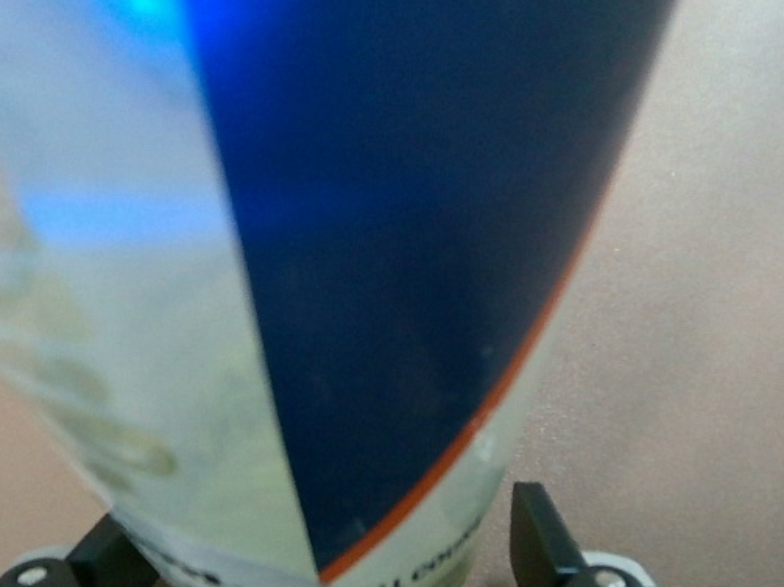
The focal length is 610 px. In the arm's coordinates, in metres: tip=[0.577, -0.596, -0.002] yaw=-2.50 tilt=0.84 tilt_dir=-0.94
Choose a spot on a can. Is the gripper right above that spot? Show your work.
Can: pixel (390, 228)
Spot straight below the gripper: (342, 522)
Error right in the picture ≈ 0.011 m
Error up in the picture ≈ -0.005 m, ignoring height (the point only appears above the landing spot because of the viewpoint)
Picture right, in the arm's axes = (cos(yaw), sin(yaw)) = (cos(-2.50), sin(-2.50)) = (-0.801, -0.598)
Picture up, in the arm's axes = (-sin(yaw), cos(yaw)) = (0.598, -0.801)
Move = error right · picture right + error up · picture up = 0.011 · (-0.801, -0.598) + (-0.005) · (0.598, -0.801) = (-0.012, -0.003) m
New position = tip + move = (0.577, -0.596) + (-0.012, -0.003) = (0.565, -0.599) m
Distance to move = √((-0.012)² + (-0.003)²) = 0.012 m
Lined up (within 0.02 m)? 0.012 < 0.02, so yes
